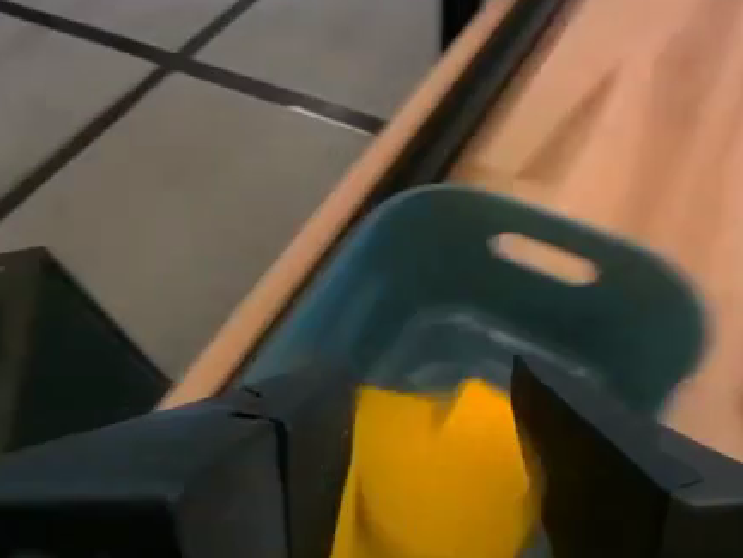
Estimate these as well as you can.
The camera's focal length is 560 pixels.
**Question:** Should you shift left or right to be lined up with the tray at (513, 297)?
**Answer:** Right

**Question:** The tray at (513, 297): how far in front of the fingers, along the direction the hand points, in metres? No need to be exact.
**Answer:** 0.09 metres

